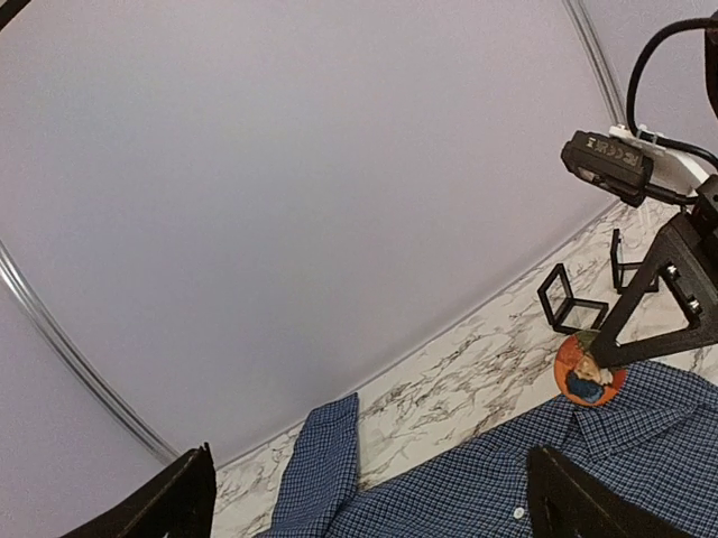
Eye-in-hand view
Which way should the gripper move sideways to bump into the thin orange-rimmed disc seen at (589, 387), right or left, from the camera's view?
Right
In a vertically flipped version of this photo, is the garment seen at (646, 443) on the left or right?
Right
